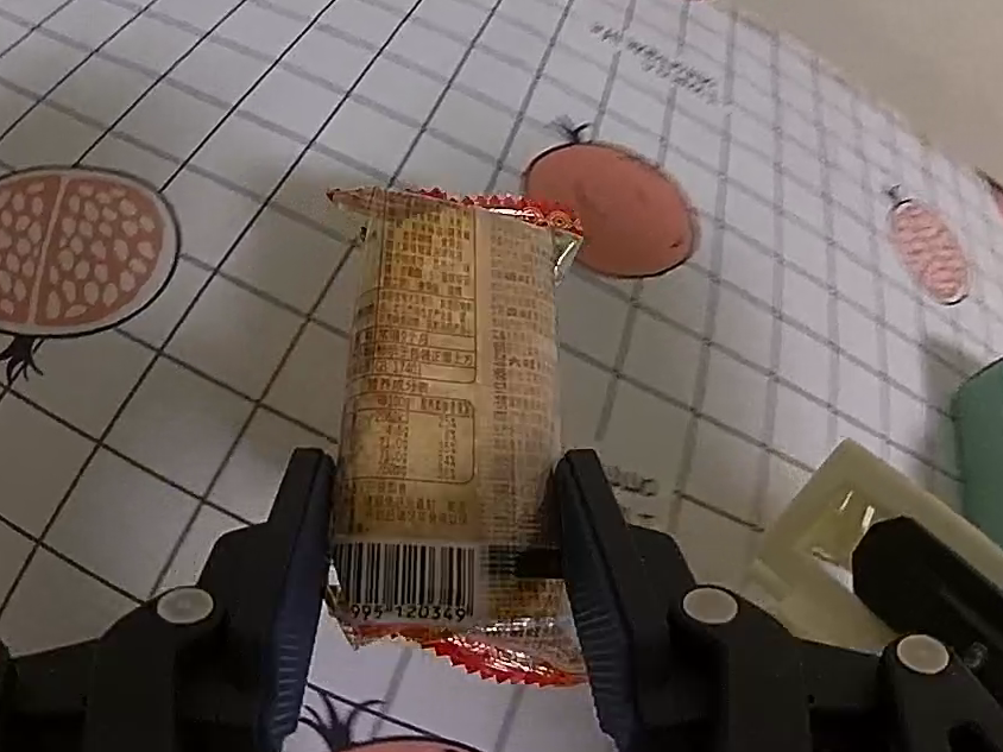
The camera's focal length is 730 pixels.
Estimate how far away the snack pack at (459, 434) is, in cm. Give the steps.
Real size ≈ 3.7 cm
Edge pixels: (339, 434), (559, 435)
Size in the image = √((559 − 339)² + (435 − 434)²) = 220 px
Distance from the camera = focal length × real size / size in the image = 730 × 3.7 / 220 = 12.3 cm
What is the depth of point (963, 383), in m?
0.267
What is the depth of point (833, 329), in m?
0.257
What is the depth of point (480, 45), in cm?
28.7
